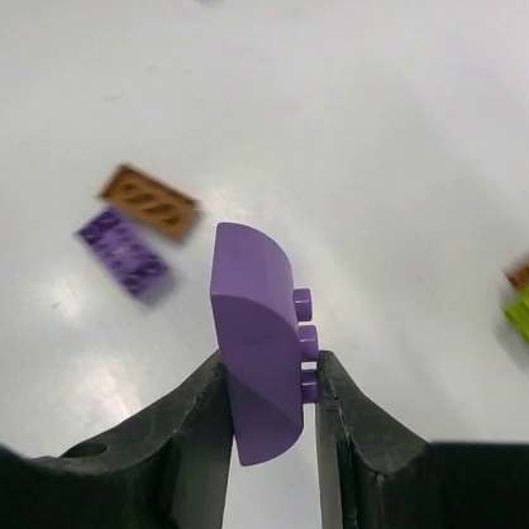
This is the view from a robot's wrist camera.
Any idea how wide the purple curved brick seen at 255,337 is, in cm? 2.5 centimeters.
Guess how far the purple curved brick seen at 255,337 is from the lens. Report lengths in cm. 11.9 centimeters.
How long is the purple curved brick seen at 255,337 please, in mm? 64 millimeters.
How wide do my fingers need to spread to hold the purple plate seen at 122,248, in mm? 29 millimeters.
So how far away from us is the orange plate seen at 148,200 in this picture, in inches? 13.6 inches.
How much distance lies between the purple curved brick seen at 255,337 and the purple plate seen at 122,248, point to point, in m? 0.231 meters.
